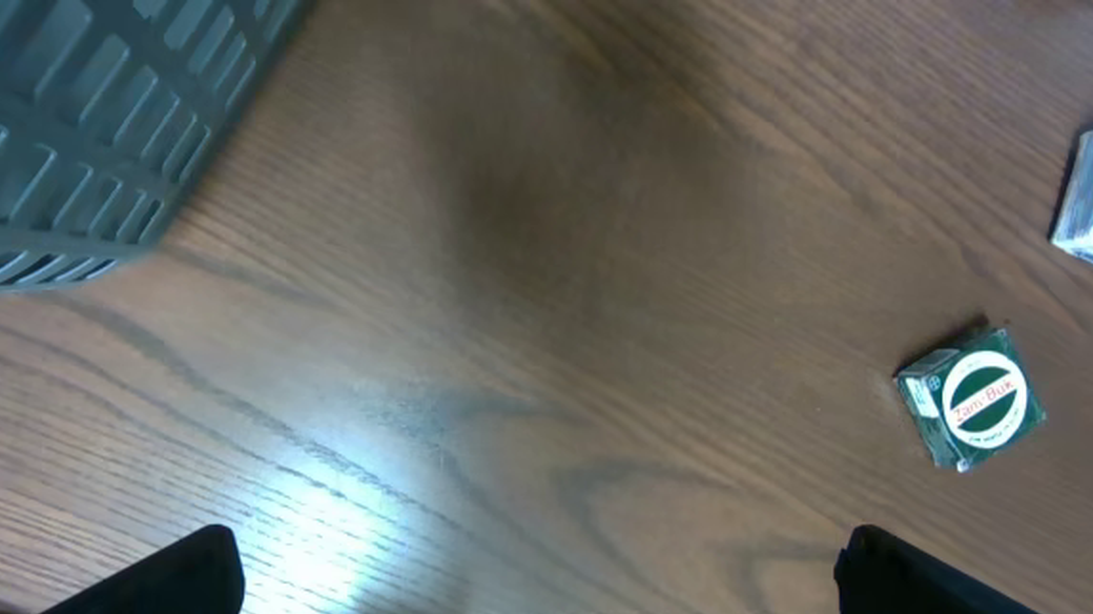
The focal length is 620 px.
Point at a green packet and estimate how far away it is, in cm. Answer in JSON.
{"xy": [964, 388], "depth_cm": 35.0}
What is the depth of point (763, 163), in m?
0.35
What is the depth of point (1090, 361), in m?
0.39
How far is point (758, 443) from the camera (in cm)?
35.7
